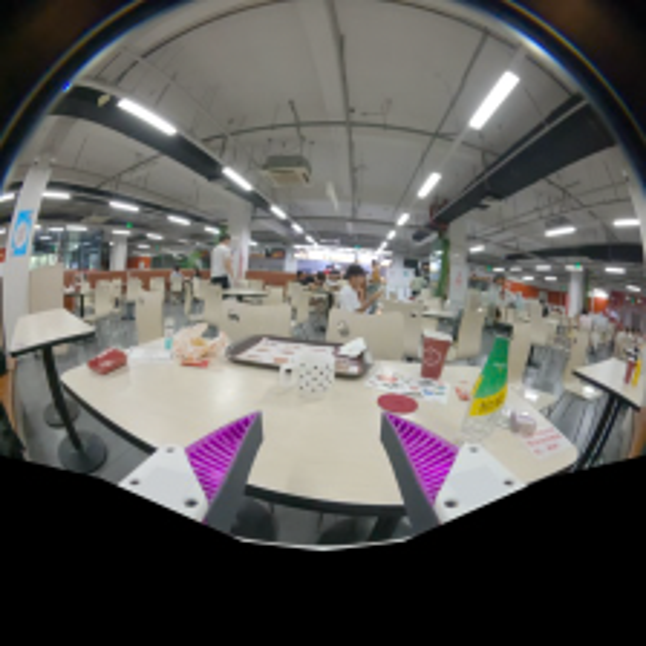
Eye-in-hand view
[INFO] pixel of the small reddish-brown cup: (436, 356)
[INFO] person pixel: (347, 298)
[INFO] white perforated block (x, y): (312, 370)
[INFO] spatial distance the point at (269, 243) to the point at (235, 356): 25.6ft.
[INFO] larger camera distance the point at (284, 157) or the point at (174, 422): The point at (284, 157).
